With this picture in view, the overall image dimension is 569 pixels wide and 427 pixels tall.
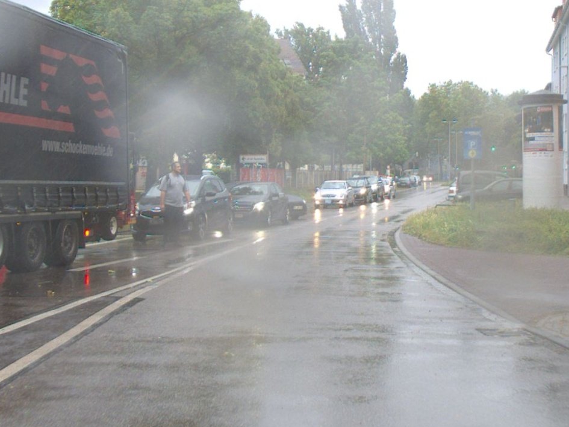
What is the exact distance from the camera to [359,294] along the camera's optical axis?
13.0 metres

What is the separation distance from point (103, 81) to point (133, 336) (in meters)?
10.2

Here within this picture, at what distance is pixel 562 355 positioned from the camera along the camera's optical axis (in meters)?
9.40

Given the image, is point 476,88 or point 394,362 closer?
point 394,362

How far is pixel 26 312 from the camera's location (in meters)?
10.7

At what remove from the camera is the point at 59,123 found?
665 inches

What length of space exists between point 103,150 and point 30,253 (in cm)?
354

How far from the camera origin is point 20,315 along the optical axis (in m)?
10.1

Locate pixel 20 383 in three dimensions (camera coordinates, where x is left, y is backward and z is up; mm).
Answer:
(1892, -7058, -1160)

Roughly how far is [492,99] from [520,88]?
0.30 meters

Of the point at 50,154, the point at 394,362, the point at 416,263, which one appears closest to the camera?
the point at 394,362

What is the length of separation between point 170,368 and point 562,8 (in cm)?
518

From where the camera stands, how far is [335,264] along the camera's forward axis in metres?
17.2

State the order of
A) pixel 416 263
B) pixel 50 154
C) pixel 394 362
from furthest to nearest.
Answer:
pixel 416 263 → pixel 50 154 → pixel 394 362

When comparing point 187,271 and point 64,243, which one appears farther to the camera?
point 64,243

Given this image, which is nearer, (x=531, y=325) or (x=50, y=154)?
(x=531, y=325)

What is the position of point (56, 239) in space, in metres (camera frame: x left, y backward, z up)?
(3.90, -16.78, -0.42)

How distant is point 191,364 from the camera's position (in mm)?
7869

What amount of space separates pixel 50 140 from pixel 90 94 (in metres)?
1.92

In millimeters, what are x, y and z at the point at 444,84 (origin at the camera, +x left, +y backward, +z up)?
(-1617, -9793, 1246)

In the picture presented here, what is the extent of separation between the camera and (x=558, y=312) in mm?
11610

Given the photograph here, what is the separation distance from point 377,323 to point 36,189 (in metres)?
7.49

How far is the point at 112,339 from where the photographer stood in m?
9.06
